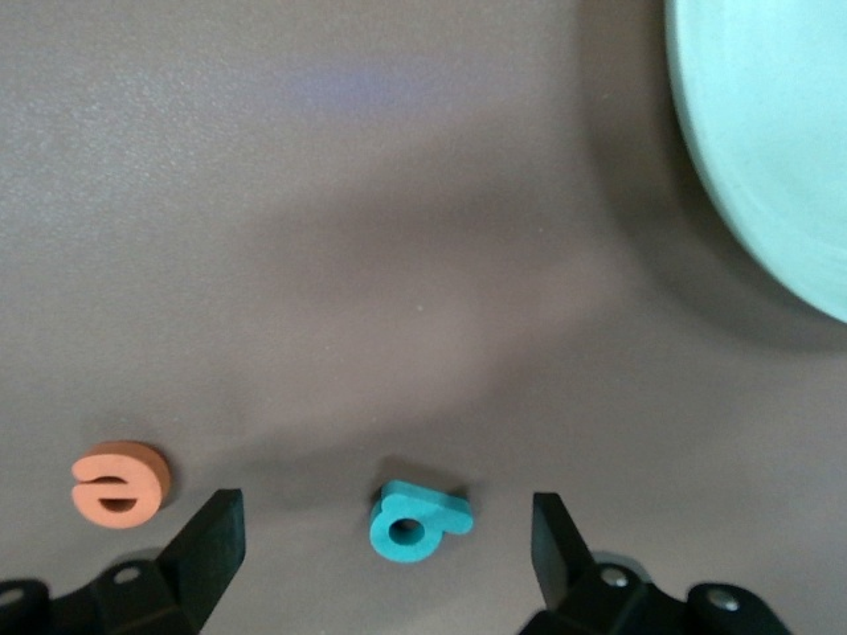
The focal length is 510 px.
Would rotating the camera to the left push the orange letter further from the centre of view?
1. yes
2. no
2. no
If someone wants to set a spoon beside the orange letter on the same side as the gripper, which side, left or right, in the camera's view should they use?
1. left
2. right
2. right
